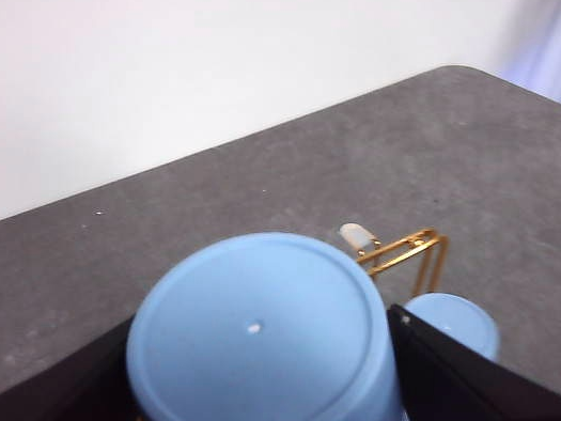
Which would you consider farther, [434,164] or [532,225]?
[434,164]

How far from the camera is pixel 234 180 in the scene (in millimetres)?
681

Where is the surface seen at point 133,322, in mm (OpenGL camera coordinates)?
(-32, -25, -106)

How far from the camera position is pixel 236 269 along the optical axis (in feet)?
0.365

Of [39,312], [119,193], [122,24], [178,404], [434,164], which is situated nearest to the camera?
[178,404]

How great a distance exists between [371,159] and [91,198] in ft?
1.305

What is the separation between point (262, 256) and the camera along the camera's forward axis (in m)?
0.113

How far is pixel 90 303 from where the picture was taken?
512 millimetres

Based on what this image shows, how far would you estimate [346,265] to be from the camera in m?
0.108

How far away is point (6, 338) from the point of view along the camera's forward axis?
0.479 m

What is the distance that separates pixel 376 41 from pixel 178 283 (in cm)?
78.9

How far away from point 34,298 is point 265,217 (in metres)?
0.280

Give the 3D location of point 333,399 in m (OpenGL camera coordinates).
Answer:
(0.010, -0.034, -0.087)

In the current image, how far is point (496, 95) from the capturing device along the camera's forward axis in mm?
865

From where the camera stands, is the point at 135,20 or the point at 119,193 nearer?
the point at 135,20

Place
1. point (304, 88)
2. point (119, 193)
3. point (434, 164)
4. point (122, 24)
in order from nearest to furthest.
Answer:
point (122, 24), point (119, 193), point (434, 164), point (304, 88)

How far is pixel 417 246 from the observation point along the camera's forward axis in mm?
331

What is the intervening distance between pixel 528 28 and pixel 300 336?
1.152 meters

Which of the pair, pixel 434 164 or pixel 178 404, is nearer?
pixel 178 404

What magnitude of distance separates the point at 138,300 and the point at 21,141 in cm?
24.5

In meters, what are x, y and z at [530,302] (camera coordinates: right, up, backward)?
(0.260, -0.097, -0.510)

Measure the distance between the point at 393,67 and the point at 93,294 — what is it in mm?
639

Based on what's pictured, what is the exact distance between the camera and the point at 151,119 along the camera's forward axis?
660mm
